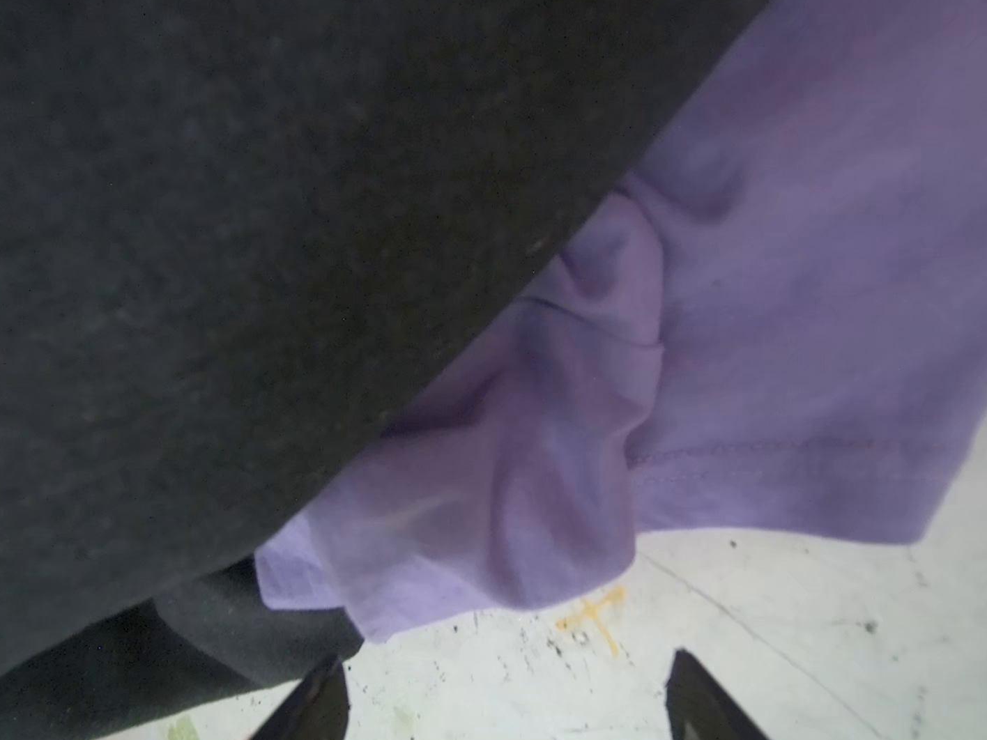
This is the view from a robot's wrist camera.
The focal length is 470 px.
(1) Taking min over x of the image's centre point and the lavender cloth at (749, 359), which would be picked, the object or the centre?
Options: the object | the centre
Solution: the centre
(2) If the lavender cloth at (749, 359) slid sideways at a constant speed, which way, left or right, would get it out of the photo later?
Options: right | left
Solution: left
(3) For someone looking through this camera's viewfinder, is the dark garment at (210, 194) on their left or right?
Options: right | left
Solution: left
